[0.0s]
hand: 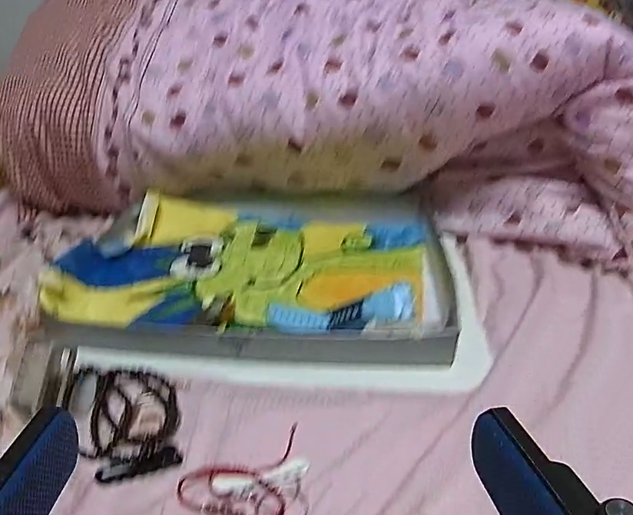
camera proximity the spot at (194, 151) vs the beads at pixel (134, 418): the beads at pixel (134, 418)
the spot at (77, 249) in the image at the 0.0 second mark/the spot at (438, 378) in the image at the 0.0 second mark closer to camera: the spot at (438, 378) in the image at the 0.0 second mark
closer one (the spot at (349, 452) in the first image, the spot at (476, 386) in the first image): the spot at (349, 452) in the first image
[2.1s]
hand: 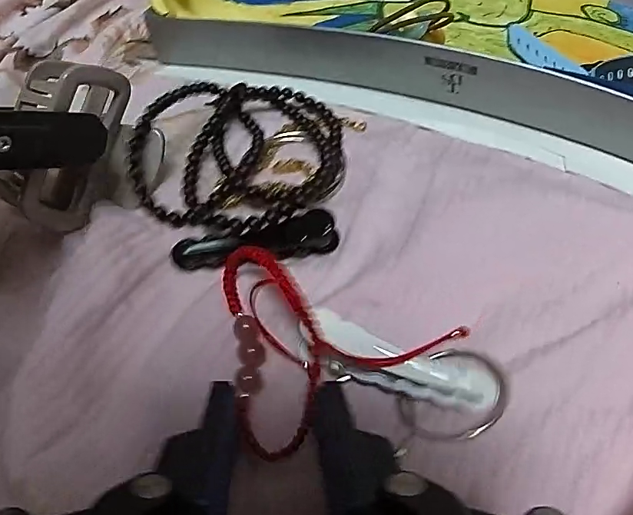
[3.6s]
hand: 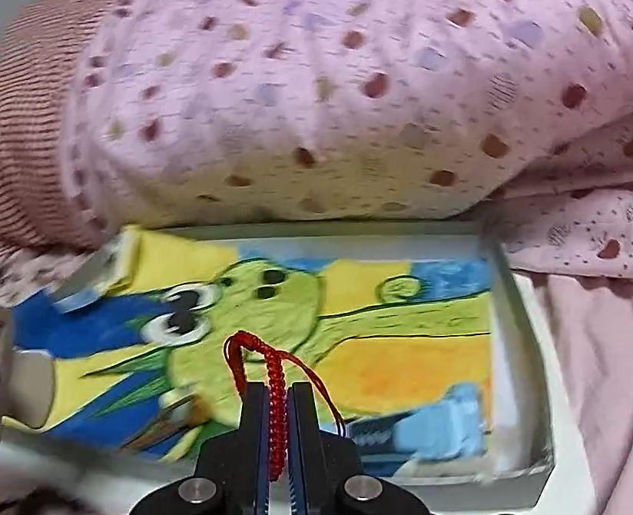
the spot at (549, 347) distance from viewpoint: 28 cm
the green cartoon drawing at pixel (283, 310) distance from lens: 35 cm
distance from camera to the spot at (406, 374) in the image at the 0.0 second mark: 33 cm
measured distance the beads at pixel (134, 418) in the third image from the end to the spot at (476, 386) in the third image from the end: 24 cm
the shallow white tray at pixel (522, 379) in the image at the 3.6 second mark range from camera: 25 cm
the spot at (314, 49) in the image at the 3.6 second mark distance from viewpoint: 33 cm
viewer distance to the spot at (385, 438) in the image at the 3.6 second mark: 19 cm
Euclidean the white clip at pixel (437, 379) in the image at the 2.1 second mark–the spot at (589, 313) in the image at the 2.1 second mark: 6 cm
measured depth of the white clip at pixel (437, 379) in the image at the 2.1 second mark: 12 cm
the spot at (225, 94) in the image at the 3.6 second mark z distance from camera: 34 cm
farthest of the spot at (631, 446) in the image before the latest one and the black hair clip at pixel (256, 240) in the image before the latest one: the black hair clip at pixel (256, 240) in the image before the latest one
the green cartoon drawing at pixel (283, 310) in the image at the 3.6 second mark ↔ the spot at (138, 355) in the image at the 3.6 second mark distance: 11 cm
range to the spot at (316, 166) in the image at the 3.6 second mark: 34 cm
